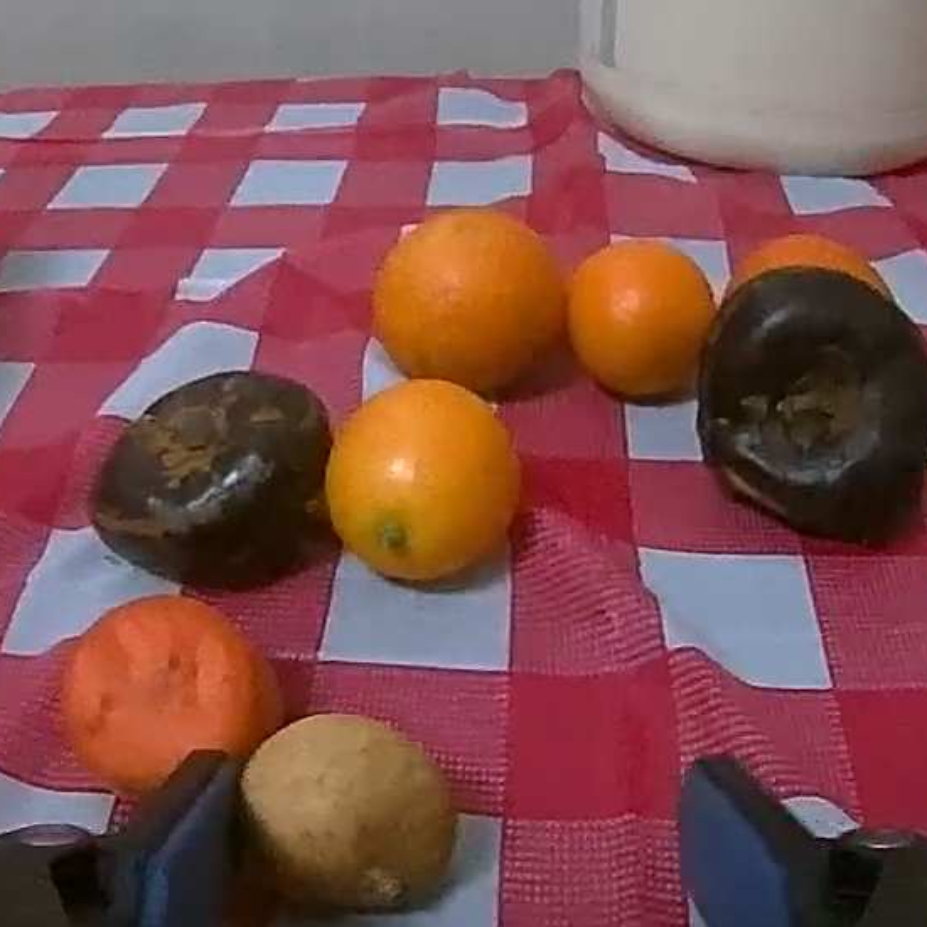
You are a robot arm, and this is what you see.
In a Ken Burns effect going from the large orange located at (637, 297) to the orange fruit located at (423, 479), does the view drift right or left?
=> Left
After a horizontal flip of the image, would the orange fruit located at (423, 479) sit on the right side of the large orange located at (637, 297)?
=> Yes
